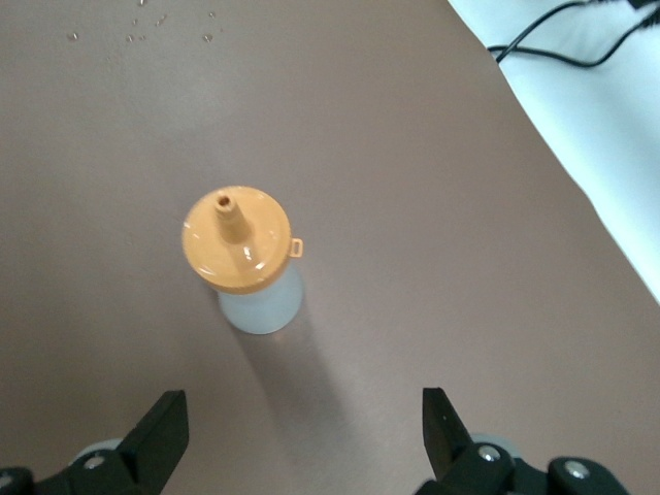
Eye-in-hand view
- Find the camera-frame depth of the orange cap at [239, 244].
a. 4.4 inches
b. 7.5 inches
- b
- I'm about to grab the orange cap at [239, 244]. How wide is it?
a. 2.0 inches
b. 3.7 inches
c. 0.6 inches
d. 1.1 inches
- a
